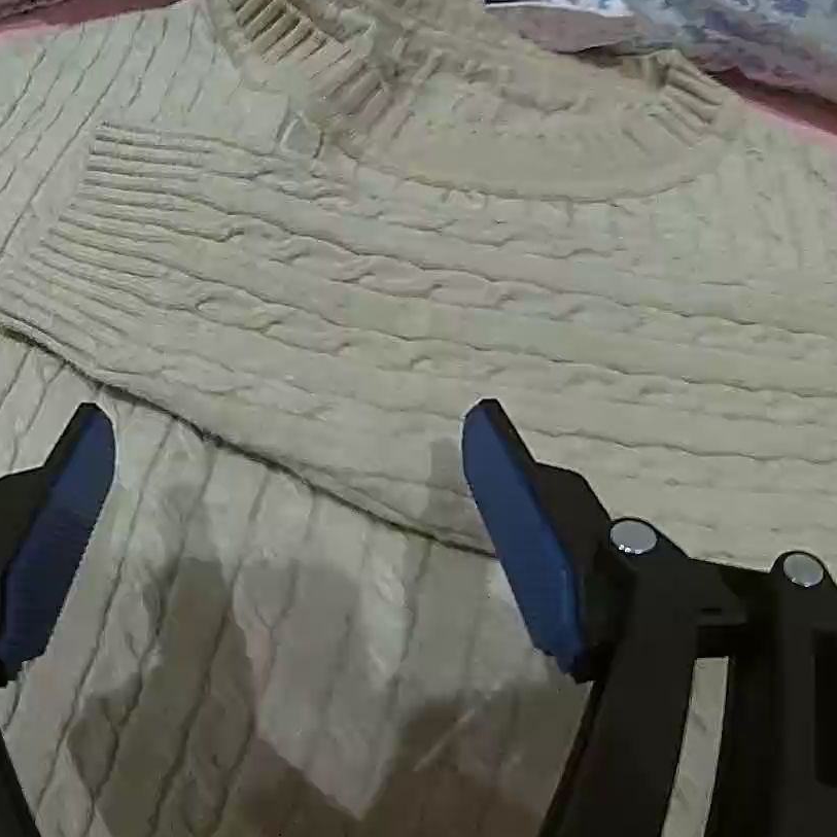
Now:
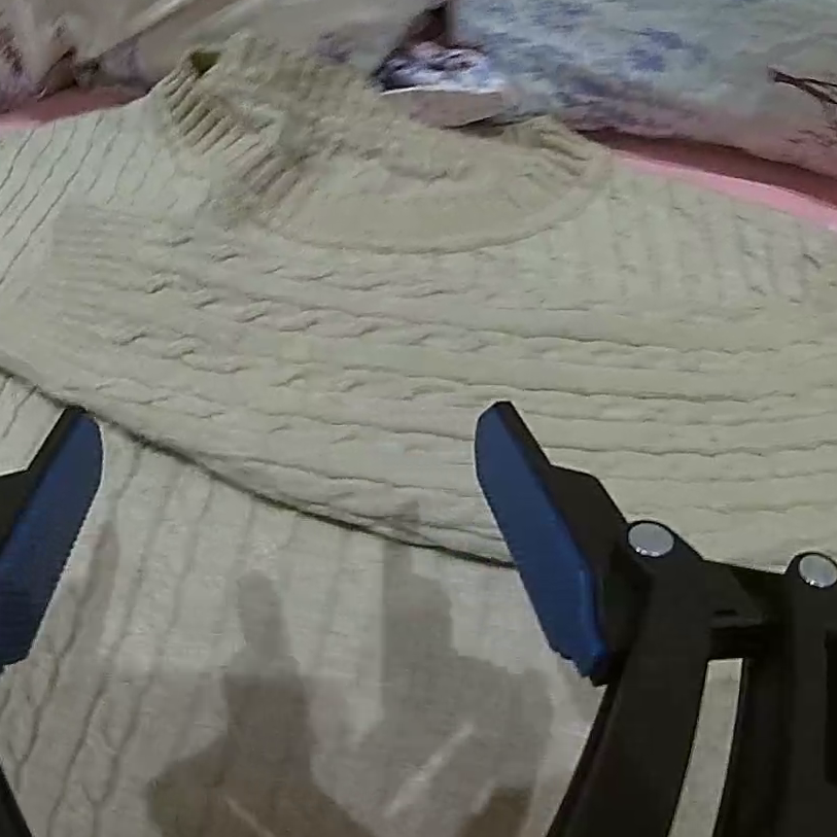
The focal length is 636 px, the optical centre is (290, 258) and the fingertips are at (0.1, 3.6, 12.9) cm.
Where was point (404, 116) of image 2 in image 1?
[513, 35]
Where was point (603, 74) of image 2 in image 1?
[740, 11]
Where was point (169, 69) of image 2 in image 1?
out of view
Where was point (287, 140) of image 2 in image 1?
[381, 52]
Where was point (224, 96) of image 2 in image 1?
out of view
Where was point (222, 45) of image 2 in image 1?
out of view
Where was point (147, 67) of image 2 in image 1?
out of view
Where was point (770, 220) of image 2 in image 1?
out of view
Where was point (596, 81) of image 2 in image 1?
[730, 18]
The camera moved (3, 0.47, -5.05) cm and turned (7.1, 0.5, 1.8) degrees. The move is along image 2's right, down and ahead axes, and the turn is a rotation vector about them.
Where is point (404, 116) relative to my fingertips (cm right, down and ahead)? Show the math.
In image 1: (513, 35)
Lens distortion: too large to triangulate
Depth by eye ≈ 28.3 cm
Right of the camera ≈ 5.2 cm
Down from the camera ≈ -6.5 cm
From the fingertips = (right, down, depth) - fingertips = (5.2, -6.5, 28.3) - (0.1, 3.6, 12.9) = (5.1, -10.1, 15.4) cm
Is that point where the fingertips would close? no
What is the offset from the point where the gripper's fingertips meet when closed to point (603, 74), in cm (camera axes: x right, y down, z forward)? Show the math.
In image 1: (740, 11)
Lens distortion: too large to triangulate
Depth by eye ≈ 24.4 cm
Right of the camera ≈ 13.6 cm
Down from the camera ≈ -8.0 cm
From the fingertips = (right, down, depth) - fingertips = (13.6, -8.0, 24.4) - (0.1, 3.6, 12.9) = (13.5, -11.6, 11.5) cm
Is that point where the fingertips would close? no
